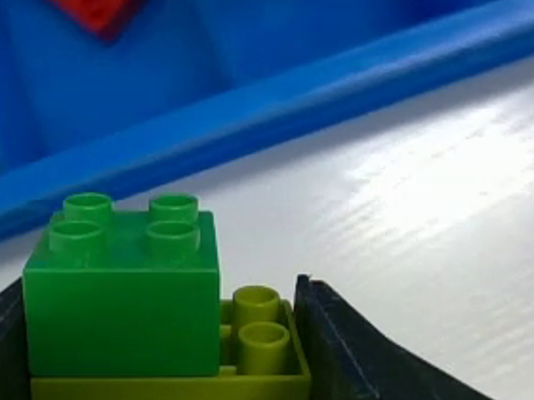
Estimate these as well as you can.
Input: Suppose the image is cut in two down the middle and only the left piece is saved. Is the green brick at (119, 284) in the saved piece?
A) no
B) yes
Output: B
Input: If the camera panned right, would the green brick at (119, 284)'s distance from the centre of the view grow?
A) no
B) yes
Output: B
